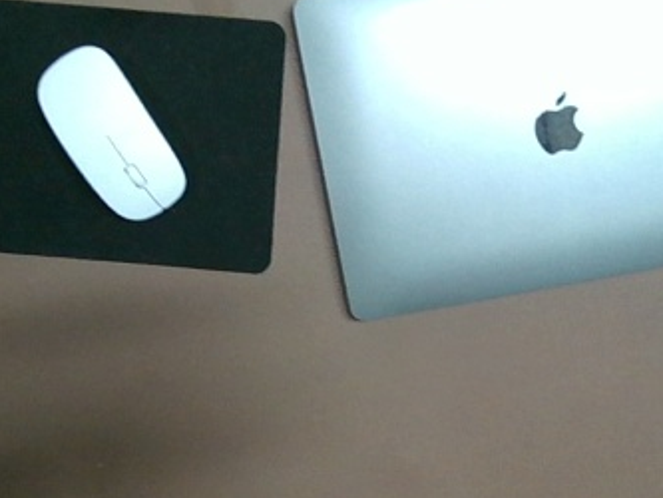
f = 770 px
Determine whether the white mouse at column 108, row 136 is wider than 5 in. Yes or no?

no

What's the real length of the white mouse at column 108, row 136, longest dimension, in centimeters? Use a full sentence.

The estimate for the length of the white mouse at column 108, row 136 is 11.3 cm.

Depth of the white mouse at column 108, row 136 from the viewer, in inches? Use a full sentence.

The camera sees the white mouse at column 108, row 136 at a depth of 18.9 in.

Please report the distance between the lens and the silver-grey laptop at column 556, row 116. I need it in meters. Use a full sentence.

From the viewpoint of this photo, the silver-grey laptop at column 556, row 116 is 0.491 m away.

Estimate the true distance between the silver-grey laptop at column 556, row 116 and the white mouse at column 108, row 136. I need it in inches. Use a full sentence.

The distance separating the silver-grey laptop at column 556, row 116 and the white mouse at column 108, row 136 is roughly 11.1 in.

